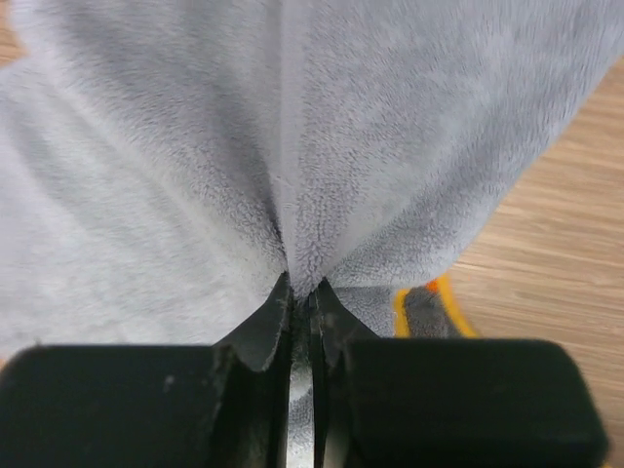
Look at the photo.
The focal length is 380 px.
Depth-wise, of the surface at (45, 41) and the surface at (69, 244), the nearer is the surface at (45, 41).
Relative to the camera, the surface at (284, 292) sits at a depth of 4.7 in.
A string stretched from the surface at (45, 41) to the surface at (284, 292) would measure 5.5 in.
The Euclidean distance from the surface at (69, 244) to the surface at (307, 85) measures 5.9 in.
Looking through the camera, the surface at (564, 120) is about 5.5 in away.
